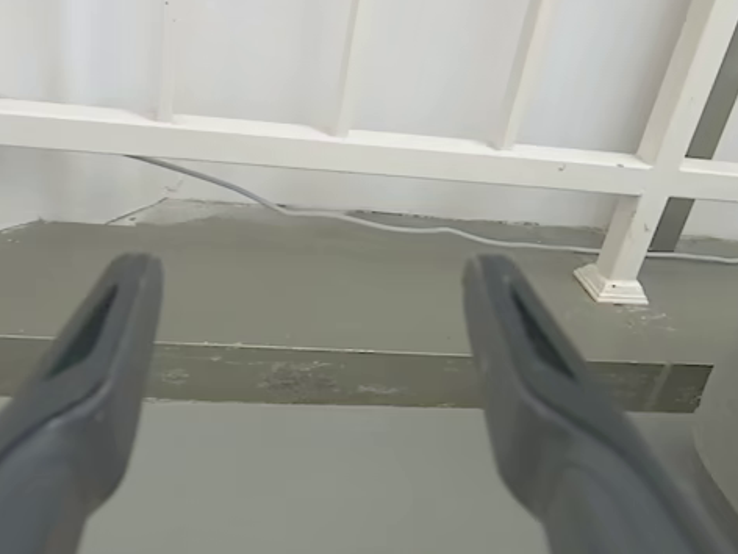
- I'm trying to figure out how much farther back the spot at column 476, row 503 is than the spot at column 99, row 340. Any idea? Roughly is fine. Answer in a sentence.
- How much farther the spot at column 476, row 503 is than the spot at column 99, row 340 from the camera: 681 millimetres.
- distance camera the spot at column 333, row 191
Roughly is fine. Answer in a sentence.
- The estimated depth of the spot at column 333, row 191 from the camera is 1089 millimetres.
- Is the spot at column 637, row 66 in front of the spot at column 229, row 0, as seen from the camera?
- no
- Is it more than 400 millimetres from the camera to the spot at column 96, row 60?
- yes
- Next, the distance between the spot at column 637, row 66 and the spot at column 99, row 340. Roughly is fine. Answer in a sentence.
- The Euclidean distance from the spot at column 637, row 66 to the spot at column 99, row 340 measures 1146 millimetres.
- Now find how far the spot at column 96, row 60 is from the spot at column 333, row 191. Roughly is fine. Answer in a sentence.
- Measured in 3D, the distance from the spot at column 333, row 191 to the spot at column 96, row 60 is 370 millimetres.
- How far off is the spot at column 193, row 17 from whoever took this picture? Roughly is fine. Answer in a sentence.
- The distance from the camera to the spot at column 193, row 17 is 971 millimetres.
